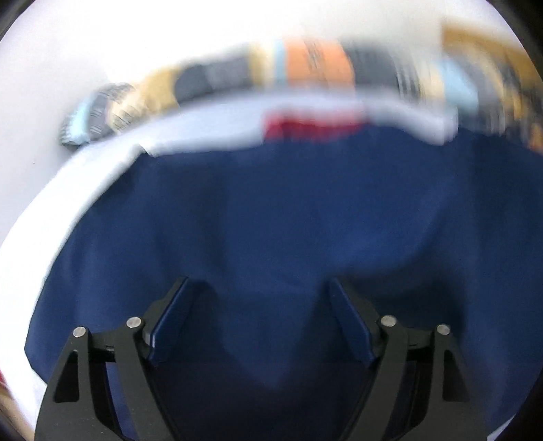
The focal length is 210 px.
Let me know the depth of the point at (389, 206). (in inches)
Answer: The depth is 5.2 inches.
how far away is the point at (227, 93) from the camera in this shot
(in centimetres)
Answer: About 47.7 centimetres.
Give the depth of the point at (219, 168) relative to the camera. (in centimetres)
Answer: The point at (219, 168) sits about 18.9 centimetres away.
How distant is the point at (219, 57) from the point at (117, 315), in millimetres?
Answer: That's roughly 611 millimetres.
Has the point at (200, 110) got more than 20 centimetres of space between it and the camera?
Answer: Yes.
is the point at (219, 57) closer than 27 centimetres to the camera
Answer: No.
